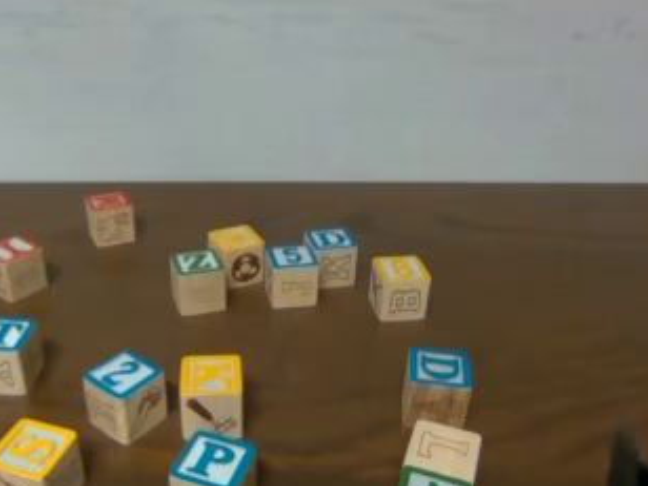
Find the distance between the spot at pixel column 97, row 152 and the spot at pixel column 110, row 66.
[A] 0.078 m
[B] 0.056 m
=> [A]
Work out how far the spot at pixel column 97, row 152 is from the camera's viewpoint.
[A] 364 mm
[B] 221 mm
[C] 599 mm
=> [C]
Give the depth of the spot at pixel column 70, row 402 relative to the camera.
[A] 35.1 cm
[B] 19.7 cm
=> [A]
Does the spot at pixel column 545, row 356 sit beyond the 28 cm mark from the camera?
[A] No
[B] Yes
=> [B]
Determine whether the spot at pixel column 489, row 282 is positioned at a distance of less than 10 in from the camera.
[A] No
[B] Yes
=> [A]
